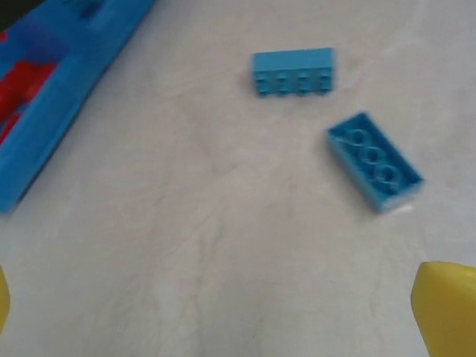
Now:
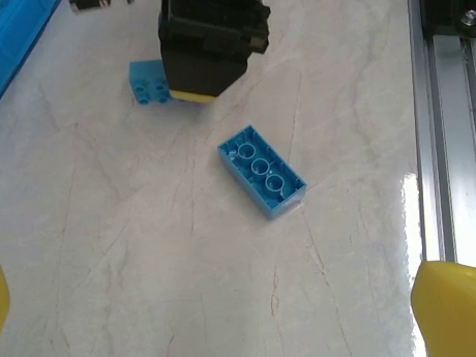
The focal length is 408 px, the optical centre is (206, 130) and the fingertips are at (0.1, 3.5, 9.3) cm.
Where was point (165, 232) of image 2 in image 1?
[261, 212]
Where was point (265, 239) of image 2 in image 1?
[370, 233]
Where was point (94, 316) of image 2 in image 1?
[185, 284]
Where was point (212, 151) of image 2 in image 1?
[319, 134]
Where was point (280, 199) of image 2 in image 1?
[391, 192]
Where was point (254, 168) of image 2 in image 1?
[363, 156]
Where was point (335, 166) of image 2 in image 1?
[459, 164]
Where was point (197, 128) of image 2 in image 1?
[303, 110]
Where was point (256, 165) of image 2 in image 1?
[367, 153]
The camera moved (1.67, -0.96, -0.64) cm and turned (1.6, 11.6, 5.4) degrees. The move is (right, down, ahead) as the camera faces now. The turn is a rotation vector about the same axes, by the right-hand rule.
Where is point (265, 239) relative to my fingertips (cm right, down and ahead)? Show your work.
In image 1: (370, 233)
Lens distortion: small
Corrected for the turn = (370, 233) rotated by (-1.6, -11.6, -5.4) degrees = (290, 227)
Parallax in x = 290 − 265 = 25 px
Pixels from centre = 290 − 206 = 84 px
Depth = (focal length × move right − pixels from centre × move ahead) / parallax = (408 × 1.67 − 84 × (-0.64)) / 25 = (681.36 − (-53.76)) / 25 = 735.12 / 25 = 29.4 cm
Right of the camera = (x − centre x) × depth / focal length = (265 − 206) × 29.4 / 408 = 4.3 cm
Down from the camera = (y − centre y) × depth / focal length = (239 − 130) × 29.4 / 408 = 7.9 cm
From the fingertips = (right, down, depth) − fingertips = (4.3, 7.9, 29.4) − (0.1, 3.5, 9.3) = (4.2, 4.4, 20.1) cm
If I closed now, would that point be between the fingertips? no
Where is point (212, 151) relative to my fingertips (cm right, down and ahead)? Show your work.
In image 1: (319, 134)
Lens distortion: small
Corrected for the turn = (319, 134) rotated by (-1.6, -11.6, -5.4) degrees = (234, 139)
Parallax in x = 234 − 212 = 22 px
Pixels from centre = 234 − 206 = 28 px
Depth = (focal length × move right − pixels from centre × move ahead) / parallax = (408 × 1.67 − 28 × (-0.64)) / 22 = (681.36 − (-17.92)) / 22 = 699.28 / 22 = 31.8 cm
Right of the camera = (x − centre x) × depth / focal length = (212 − 206) × 31.8 / 408 = 0.5 cm
Down from the camera = (y − centre y) × depth / focal length = (151 − 130) × 31.8 / 408 = 1.6 cm
From the fingertips = (right, down, depth) − fingertips = (0.5, 1.6, 31.8) − (0.1, 3.5, 9.3) = (0.4, -1.9, 22.5) cm
If I closed now, would that point be between the fingertips? no
